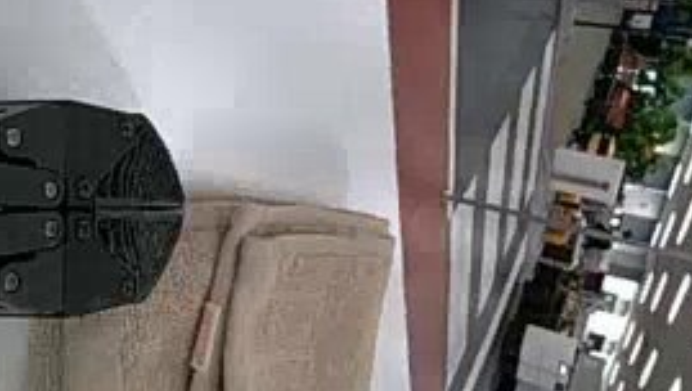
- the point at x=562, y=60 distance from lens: 6.779 m
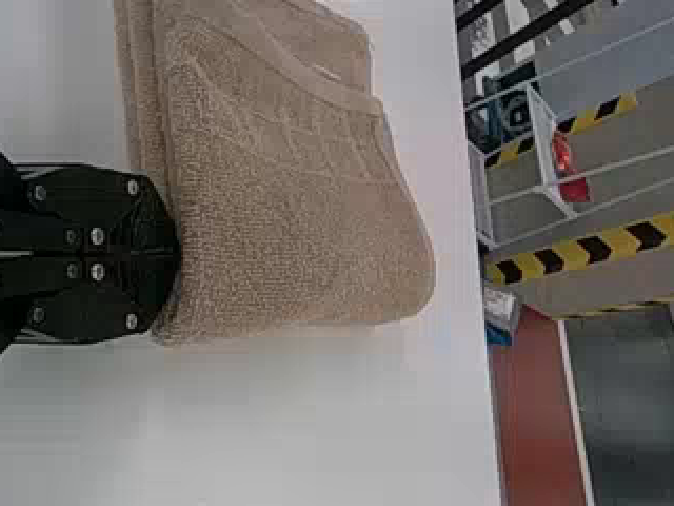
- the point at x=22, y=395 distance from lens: 0.167 m
